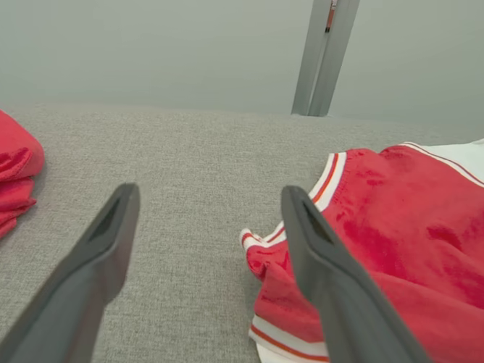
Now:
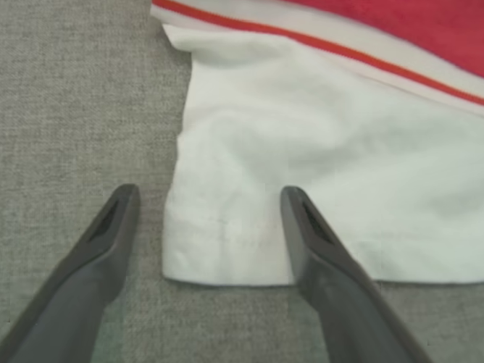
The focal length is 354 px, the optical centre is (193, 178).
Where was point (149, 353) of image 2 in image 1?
out of view
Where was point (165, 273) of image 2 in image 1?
out of view
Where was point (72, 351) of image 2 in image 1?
on the gripper
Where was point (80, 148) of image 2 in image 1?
out of view
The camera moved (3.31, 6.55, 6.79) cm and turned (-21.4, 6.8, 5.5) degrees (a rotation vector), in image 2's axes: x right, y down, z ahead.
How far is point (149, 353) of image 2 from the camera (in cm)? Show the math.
In image 1: out of view, so can't triangulate
Depth ≈ 8.6 cm
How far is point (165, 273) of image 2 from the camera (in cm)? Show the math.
In image 1: out of view, so can't triangulate
Depth ≈ 9.2 cm
